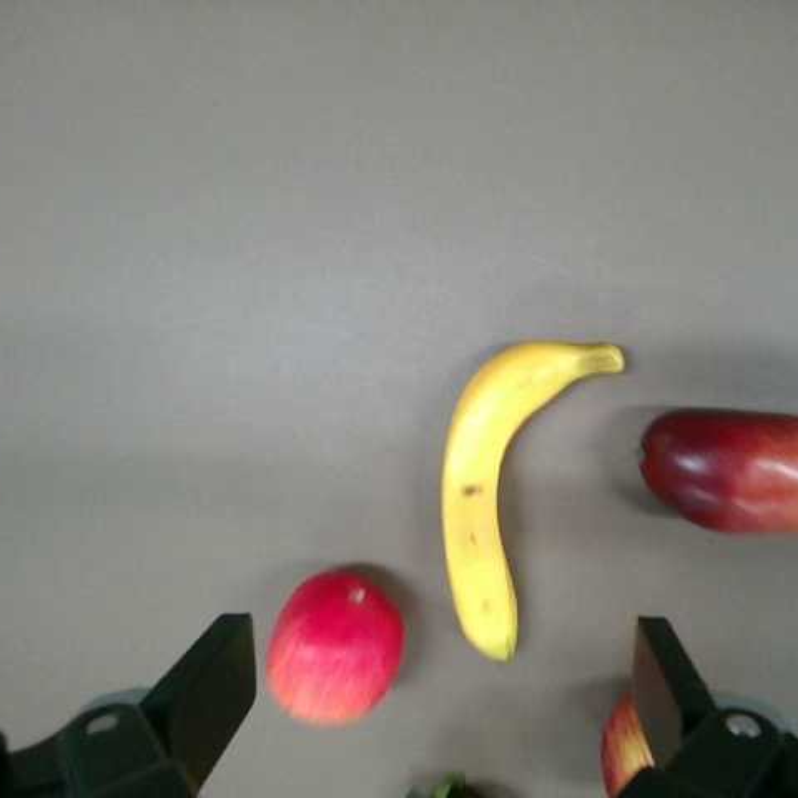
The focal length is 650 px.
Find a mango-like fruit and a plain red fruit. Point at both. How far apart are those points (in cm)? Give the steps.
Mango-like fruit: pixel (755, 471), depth ≈ 31.6 cm
Plain red fruit: pixel (333, 647), depth ≈ 33.9 cm
Offset across the image ≈ 23.3 cm
Depth offset = 33.9 − 31.6 = 2.3 cm
Distance = √(offset across the image² + depth offset²) = √(23.3² + 2.3²) = 23.4 cm
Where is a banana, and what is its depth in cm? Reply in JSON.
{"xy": [489, 499], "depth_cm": 35.2}
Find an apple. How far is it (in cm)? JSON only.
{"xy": [617, 752], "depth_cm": 34.8}
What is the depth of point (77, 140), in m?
0.392
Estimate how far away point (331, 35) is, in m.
0.372
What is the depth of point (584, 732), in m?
0.393
